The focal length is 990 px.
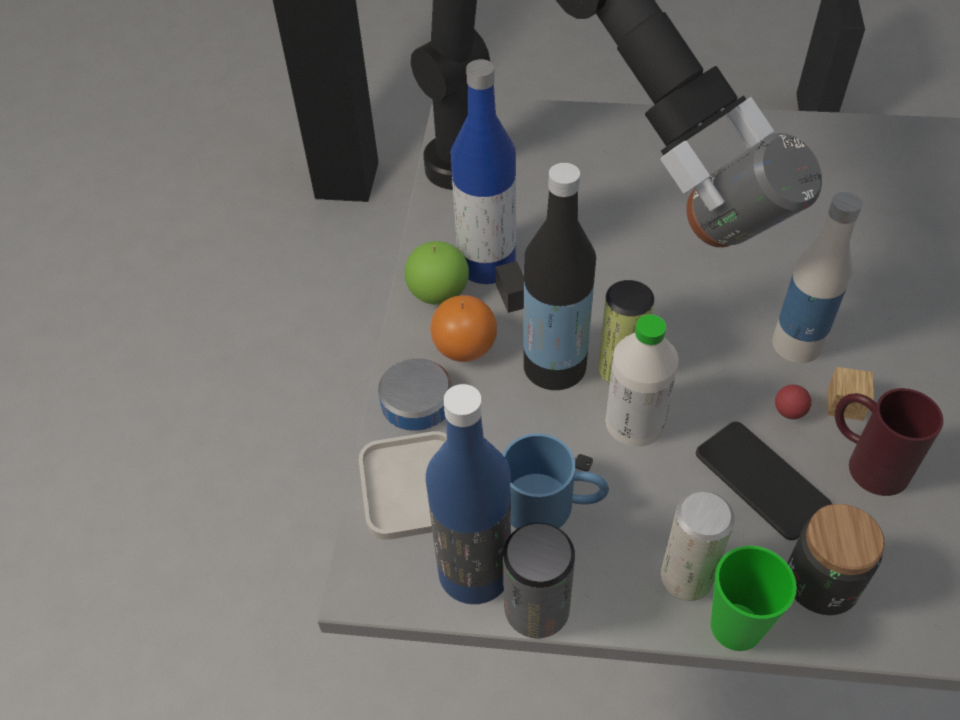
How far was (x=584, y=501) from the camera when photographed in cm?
104.9

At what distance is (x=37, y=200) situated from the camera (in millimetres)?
2569

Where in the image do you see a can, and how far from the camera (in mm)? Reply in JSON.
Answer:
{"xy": [538, 579], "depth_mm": 887}

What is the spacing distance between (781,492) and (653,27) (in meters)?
0.501

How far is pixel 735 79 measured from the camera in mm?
2802

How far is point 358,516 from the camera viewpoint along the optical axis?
1071 mm

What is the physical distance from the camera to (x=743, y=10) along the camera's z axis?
3.012 metres

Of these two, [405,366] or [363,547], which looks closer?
[363,547]

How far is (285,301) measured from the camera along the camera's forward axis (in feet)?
7.629

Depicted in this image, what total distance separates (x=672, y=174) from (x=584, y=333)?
216 mm

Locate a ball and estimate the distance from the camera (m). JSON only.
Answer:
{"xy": [793, 401], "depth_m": 1.105}

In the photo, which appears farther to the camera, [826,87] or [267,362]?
[826,87]

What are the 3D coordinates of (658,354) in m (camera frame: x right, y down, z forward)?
(0.183, -0.006, 1.014)

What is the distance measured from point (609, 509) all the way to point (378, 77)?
208.2 centimetres

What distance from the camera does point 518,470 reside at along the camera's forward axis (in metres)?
1.077

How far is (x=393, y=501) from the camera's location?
1.078 meters

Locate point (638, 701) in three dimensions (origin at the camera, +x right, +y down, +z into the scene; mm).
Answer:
(275, 593, 1720)

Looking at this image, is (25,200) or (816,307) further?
(25,200)

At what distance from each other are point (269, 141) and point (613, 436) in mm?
1855
